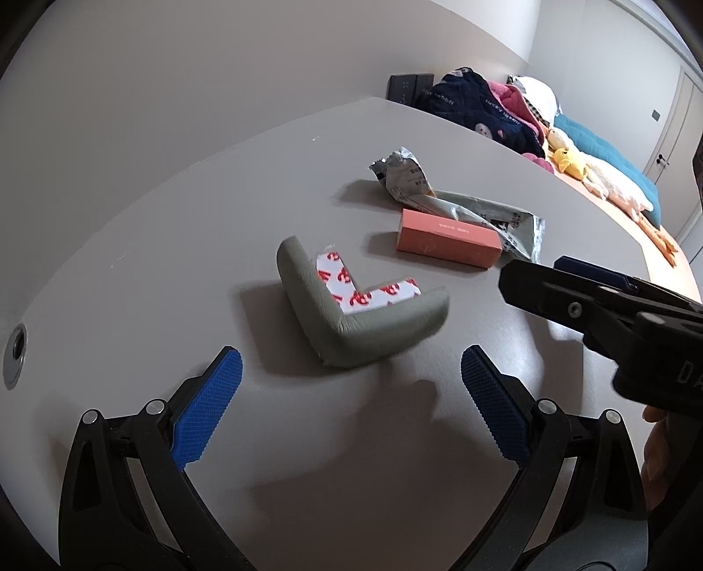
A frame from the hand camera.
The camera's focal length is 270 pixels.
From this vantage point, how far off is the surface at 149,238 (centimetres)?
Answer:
around 16.2 centimetres
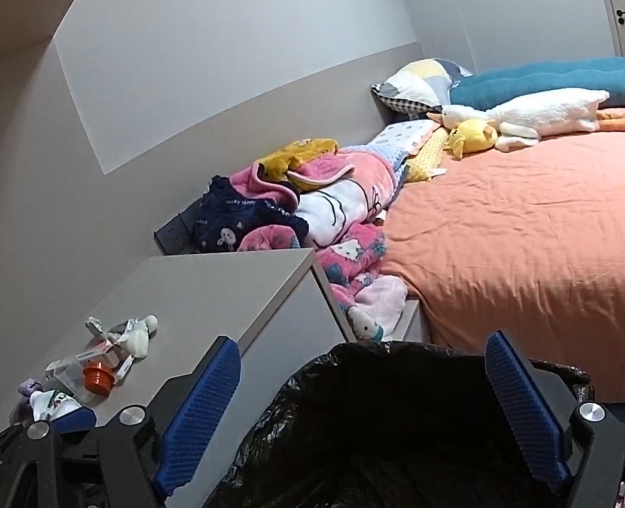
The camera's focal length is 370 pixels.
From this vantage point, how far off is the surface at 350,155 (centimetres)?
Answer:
around 107.9 centimetres
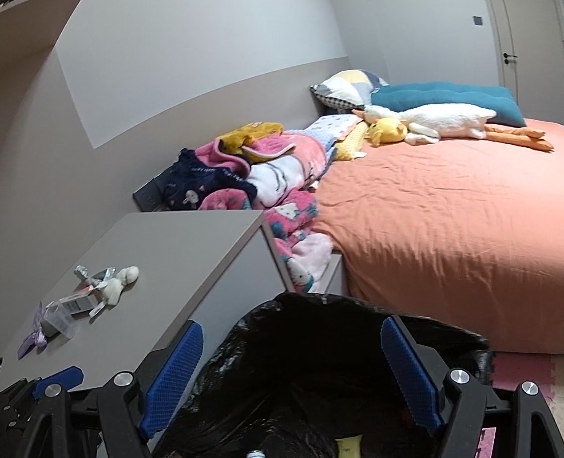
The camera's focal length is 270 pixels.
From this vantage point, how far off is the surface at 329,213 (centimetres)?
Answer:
around 89.9 centimetres
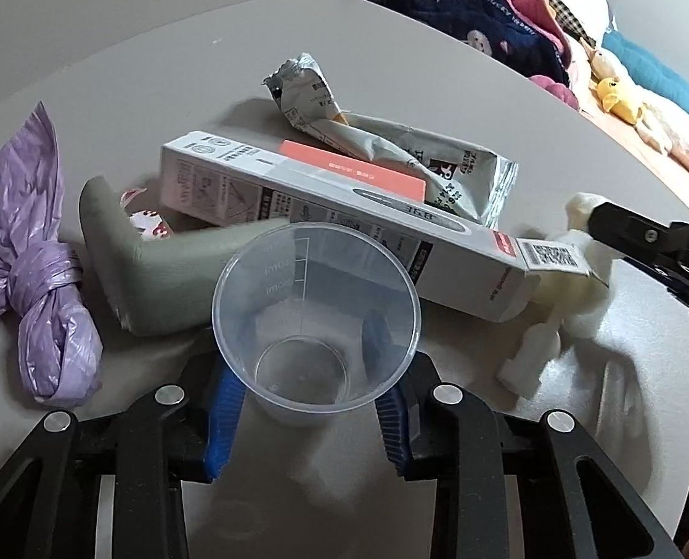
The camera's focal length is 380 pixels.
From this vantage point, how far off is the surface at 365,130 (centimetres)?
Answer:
around 18.8 centimetres
